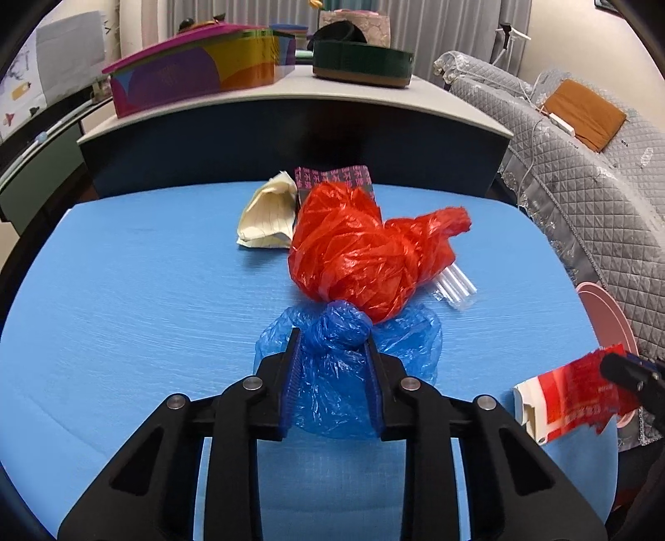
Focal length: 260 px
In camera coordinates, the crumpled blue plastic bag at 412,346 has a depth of 0.13 m.
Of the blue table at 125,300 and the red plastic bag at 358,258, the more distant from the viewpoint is the blue table.
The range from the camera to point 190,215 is 0.23 m.
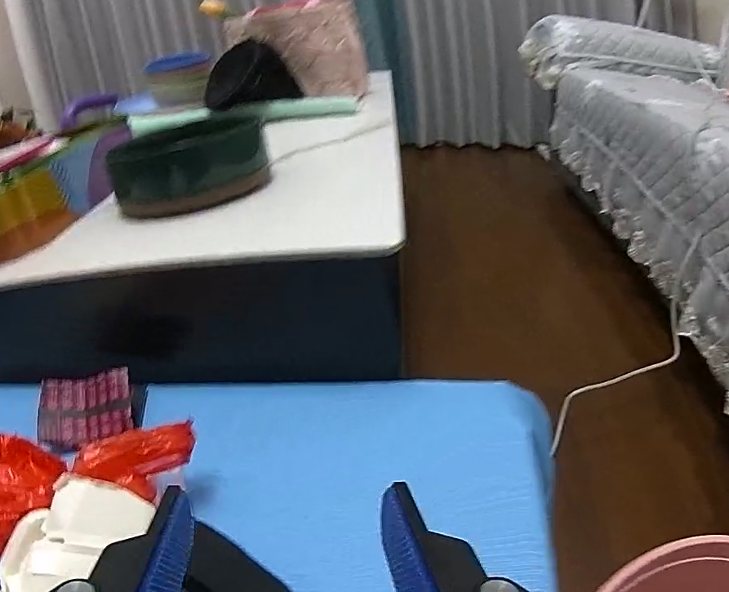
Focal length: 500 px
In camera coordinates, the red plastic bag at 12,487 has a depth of 0.19 m.
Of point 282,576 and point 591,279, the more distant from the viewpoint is point 591,279.
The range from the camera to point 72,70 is 1.88 m.
